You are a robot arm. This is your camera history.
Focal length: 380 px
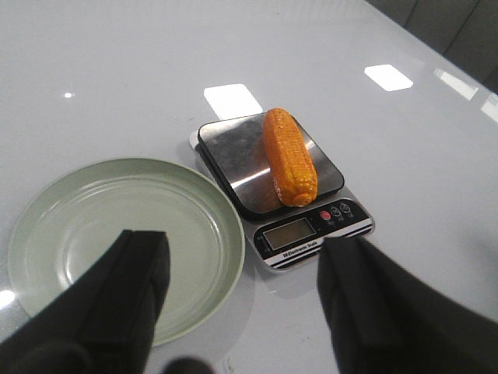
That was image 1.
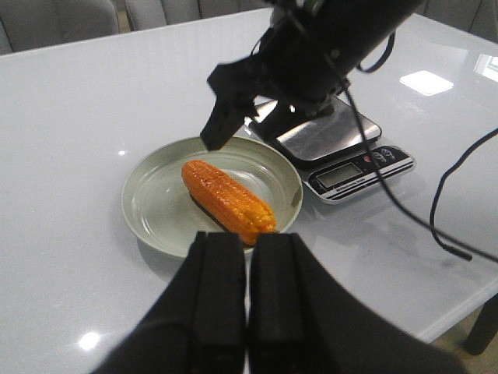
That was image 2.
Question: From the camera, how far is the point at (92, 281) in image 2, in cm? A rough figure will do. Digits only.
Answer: 37

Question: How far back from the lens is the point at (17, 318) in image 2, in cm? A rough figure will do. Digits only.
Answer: 34

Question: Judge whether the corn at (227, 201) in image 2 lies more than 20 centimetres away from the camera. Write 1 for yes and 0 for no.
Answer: 1

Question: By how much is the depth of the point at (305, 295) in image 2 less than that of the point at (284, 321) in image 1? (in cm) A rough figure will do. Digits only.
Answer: 26

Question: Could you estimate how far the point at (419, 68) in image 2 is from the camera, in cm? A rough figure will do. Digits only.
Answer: 73

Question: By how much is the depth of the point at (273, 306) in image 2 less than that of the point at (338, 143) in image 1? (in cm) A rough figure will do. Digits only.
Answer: 46

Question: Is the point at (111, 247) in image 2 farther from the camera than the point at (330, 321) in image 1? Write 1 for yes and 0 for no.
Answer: 1

